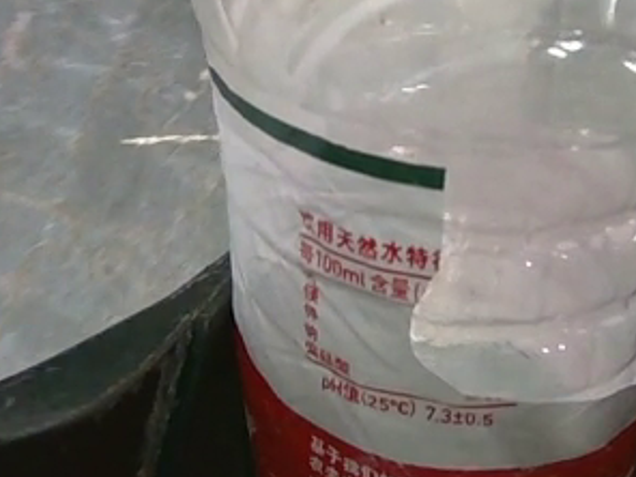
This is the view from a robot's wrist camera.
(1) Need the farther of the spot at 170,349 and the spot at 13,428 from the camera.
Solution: The spot at 170,349.
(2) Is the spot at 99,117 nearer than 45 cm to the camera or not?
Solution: Yes.
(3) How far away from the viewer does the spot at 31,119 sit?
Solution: Approx. 21.1 cm.
